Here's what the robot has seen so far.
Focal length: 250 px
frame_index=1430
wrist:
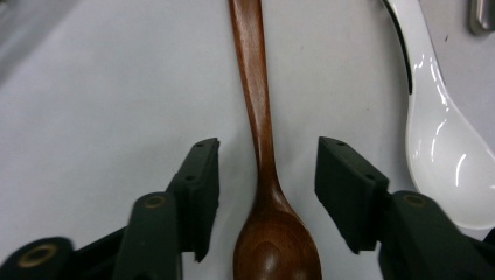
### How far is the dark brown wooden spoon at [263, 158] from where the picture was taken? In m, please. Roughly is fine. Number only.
0.12

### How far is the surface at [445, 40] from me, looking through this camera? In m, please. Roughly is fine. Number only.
0.13

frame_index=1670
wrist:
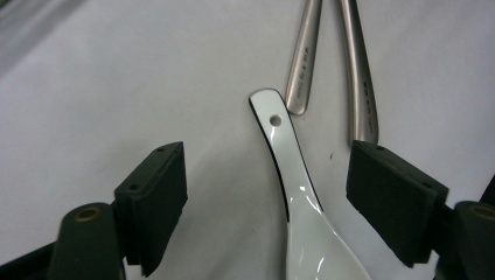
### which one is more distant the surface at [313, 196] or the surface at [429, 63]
surface at [429, 63]

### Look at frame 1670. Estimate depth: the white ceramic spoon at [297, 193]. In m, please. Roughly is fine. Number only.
0.12

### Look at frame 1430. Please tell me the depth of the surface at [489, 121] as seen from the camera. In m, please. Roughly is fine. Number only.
0.14

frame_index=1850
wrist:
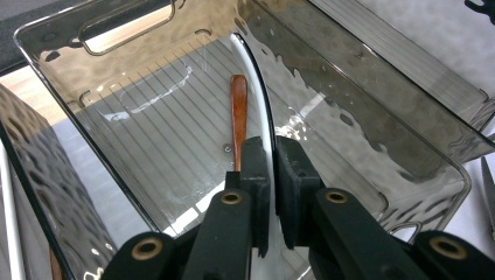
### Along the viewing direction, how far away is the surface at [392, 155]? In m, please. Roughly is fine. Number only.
0.18

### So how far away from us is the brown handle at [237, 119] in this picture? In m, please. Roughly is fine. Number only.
0.23

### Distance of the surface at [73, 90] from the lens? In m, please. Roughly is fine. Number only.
0.22

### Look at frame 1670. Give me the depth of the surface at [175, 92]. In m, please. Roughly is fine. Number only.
0.13

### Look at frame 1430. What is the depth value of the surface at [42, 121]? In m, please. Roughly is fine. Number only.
0.12

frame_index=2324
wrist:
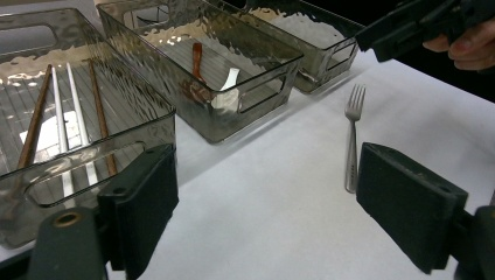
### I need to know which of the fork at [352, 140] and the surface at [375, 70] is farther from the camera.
surface at [375, 70]

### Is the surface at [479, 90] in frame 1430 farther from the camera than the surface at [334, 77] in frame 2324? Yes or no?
no

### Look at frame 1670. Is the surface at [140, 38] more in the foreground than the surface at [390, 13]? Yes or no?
yes

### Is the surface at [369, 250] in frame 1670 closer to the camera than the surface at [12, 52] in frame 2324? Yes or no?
yes

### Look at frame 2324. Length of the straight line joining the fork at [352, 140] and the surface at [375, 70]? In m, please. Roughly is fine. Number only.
0.24

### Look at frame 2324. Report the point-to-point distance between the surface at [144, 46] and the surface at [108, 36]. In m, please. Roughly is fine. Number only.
0.12

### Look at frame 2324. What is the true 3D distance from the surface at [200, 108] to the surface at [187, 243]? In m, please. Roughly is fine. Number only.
0.14

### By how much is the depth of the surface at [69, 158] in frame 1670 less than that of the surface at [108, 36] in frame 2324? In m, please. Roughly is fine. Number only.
0.26

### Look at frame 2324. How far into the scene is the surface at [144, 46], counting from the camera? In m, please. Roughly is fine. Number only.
0.31

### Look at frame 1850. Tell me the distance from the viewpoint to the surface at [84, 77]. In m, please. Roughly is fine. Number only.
0.22

